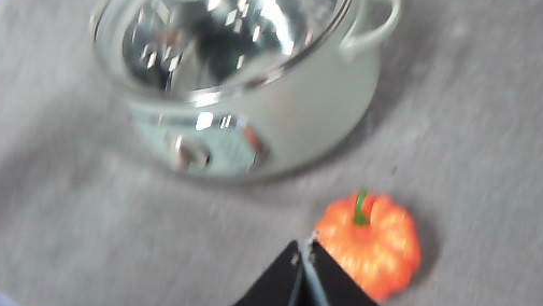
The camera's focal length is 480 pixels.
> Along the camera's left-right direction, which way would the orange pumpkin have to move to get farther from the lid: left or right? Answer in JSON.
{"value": "right"}
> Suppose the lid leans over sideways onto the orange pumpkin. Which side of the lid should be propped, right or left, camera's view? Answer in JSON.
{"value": "right"}
